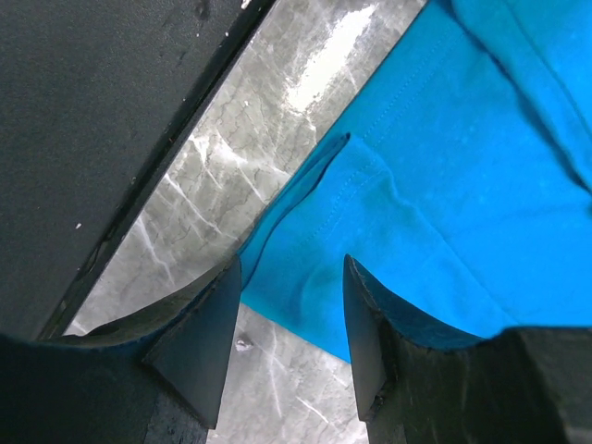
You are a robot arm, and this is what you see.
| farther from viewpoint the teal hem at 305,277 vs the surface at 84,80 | teal hem at 305,277 |
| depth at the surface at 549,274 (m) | 0.220 |
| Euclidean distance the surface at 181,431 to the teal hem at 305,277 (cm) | 9.6 |
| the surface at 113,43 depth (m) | 0.123 |
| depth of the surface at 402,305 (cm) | 9.4 |
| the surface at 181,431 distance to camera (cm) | 8.2 |
